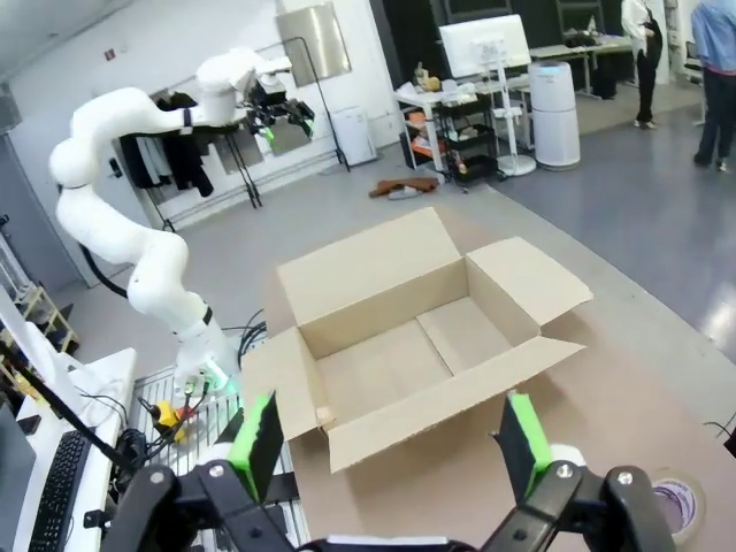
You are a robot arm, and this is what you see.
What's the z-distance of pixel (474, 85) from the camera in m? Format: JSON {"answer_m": 3.10}
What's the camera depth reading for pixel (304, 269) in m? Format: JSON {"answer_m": 0.78}
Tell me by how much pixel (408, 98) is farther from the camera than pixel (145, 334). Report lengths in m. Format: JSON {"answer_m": 0.52}
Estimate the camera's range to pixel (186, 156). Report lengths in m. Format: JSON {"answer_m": 3.61}
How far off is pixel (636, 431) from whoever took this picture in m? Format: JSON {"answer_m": 0.49}
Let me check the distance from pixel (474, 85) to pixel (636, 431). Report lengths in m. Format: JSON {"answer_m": 3.26}
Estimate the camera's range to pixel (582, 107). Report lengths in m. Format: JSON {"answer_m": 4.30}
